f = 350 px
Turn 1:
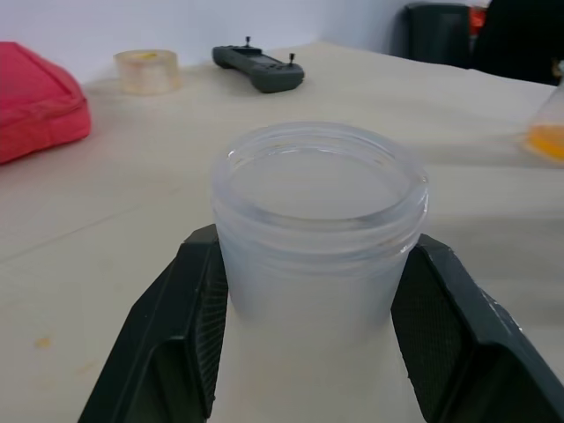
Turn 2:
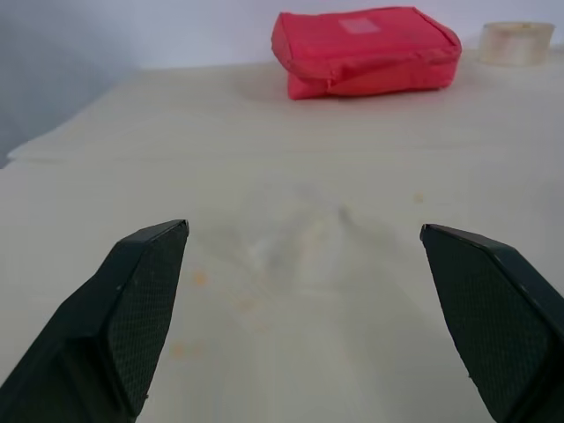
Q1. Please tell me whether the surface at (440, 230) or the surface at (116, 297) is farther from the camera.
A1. the surface at (440, 230)

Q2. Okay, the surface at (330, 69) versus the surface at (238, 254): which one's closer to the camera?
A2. the surface at (238, 254)

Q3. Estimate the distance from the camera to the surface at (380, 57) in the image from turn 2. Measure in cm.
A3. 43.7 centimetres

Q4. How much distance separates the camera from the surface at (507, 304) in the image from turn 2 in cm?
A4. 6.6 centimetres

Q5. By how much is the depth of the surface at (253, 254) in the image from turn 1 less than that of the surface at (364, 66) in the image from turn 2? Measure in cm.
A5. 37.1 centimetres

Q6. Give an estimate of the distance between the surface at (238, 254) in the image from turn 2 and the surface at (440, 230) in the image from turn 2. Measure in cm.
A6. 15.2 centimetres

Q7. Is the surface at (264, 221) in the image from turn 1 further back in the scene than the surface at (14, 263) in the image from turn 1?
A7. no

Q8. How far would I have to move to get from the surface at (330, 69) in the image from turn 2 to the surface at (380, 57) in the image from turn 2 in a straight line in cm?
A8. 6.5 centimetres

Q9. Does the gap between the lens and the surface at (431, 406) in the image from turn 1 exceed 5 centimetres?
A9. yes

